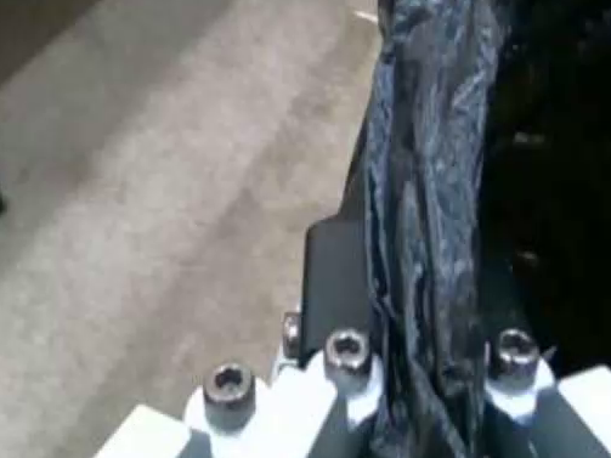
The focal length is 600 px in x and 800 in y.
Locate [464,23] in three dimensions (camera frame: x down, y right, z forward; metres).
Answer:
(-0.028, 0.029, 0.106)

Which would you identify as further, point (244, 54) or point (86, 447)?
point (244, 54)

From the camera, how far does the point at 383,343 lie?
98 millimetres

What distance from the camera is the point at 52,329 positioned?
55.1 centimetres

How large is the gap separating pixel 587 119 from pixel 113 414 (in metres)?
0.432

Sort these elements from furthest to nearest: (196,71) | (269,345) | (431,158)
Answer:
(196,71) → (269,345) → (431,158)

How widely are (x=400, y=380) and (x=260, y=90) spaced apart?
702 millimetres

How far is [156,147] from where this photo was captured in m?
0.695

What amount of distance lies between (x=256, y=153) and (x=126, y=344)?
0.784 feet

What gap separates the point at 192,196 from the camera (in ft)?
2.166

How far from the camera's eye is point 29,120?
0.695 meters

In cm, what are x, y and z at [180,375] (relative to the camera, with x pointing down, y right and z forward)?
(9.8, -11.1, 54.0)

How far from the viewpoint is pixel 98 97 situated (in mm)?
730

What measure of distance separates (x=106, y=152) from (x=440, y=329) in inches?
25.38

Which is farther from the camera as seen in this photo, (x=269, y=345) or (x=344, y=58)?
(x=344, y=58)

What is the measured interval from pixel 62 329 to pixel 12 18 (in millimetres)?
405

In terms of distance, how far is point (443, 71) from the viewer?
0.343 ft

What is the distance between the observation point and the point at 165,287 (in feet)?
1.934

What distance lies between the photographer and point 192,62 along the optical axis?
2.598ft

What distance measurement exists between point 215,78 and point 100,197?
0.207 m

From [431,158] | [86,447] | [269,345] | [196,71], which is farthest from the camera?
[196,71]

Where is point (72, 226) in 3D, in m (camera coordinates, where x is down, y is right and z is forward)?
(-0.002, -0.237, 0.618)

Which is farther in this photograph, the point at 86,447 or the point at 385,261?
the point at 86,447
